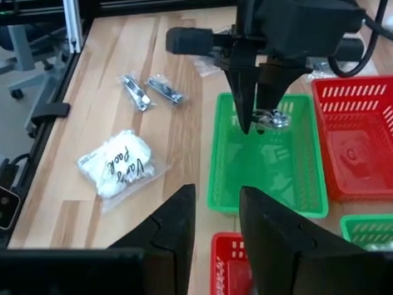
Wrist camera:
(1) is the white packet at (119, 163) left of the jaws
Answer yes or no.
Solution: Yes
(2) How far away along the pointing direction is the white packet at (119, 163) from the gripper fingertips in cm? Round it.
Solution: 22
